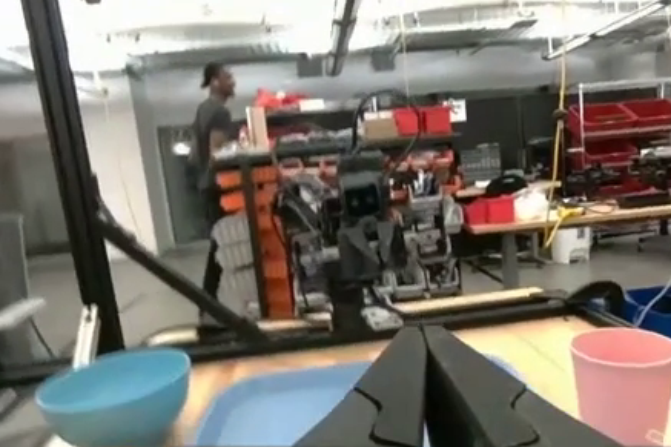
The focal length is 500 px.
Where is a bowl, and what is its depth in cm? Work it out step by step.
Pixel: (120, 404)
Edge pixels: (37, 400), (186, 396)
Apparent size = √((186 - 37)² + (400 - 396)²) = 149 px
True size ≈ 14.3 cm
Distance = focal length · true size / apparent size = 500 · 14.3 / 149 = 48.0 cm
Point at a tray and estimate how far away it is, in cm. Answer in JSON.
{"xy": [292, 398], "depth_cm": 60.0}
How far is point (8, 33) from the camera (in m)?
4.311
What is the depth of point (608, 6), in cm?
460.5
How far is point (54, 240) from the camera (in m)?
4.770
